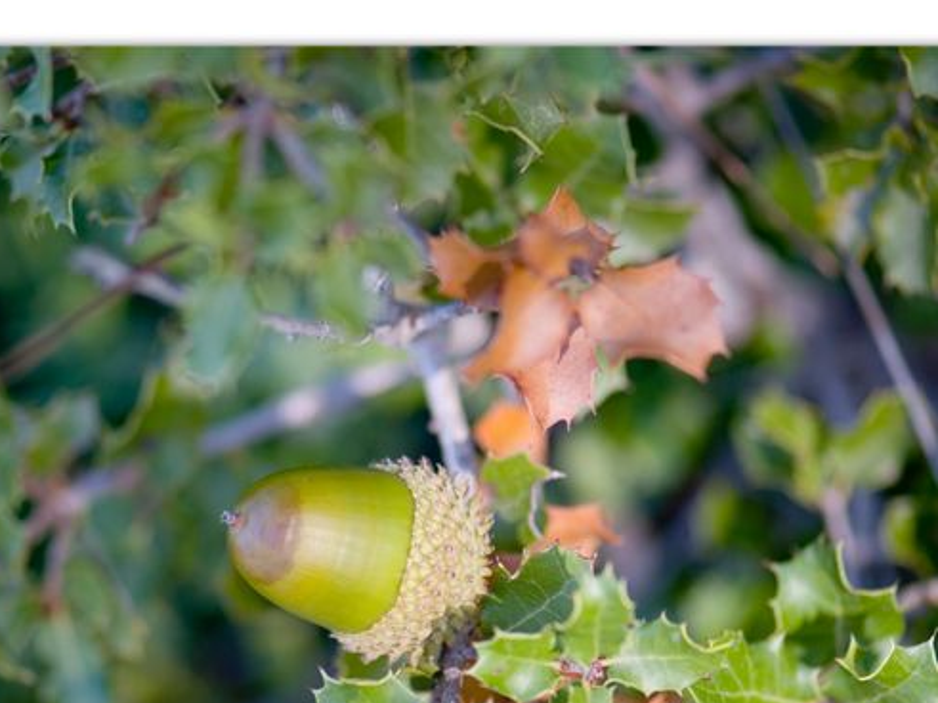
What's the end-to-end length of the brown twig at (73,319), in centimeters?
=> Approximately 3.1cm.
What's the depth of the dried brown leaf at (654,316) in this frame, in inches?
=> 9.5in or so.
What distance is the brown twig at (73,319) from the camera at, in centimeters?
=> 28.3cm from the camera.
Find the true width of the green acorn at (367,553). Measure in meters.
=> I'd say 0.019m.
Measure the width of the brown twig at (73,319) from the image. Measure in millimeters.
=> 2mm or so.
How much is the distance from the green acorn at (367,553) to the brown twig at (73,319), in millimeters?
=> They're about 82mm apart.
